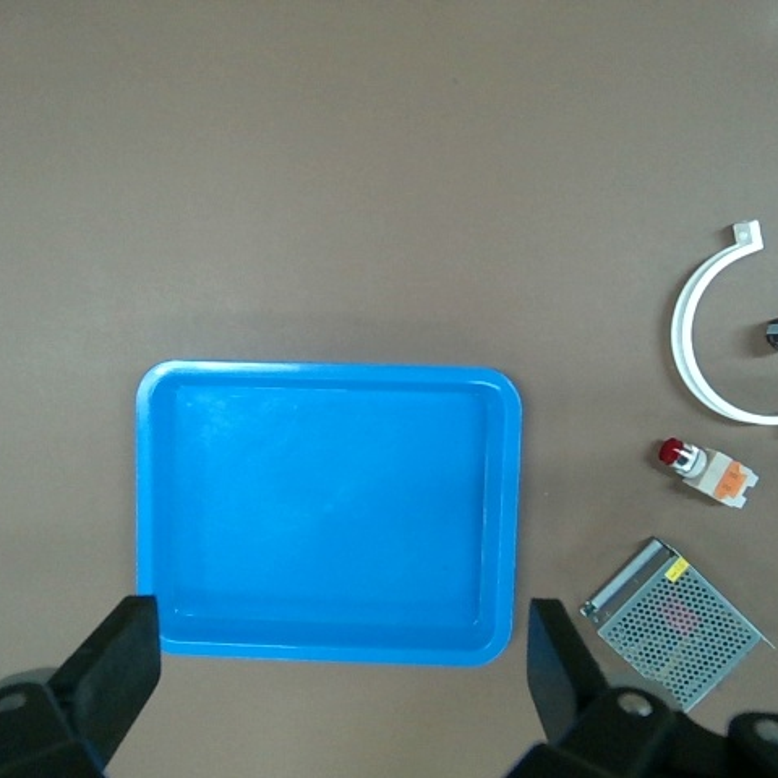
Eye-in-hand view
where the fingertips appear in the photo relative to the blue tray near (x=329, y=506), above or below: Below.
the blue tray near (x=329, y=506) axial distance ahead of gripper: 41 centimeters.
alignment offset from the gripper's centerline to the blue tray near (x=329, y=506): Left: 4 centimeters, down: 7 centimeters.
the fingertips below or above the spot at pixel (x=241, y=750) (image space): Above.
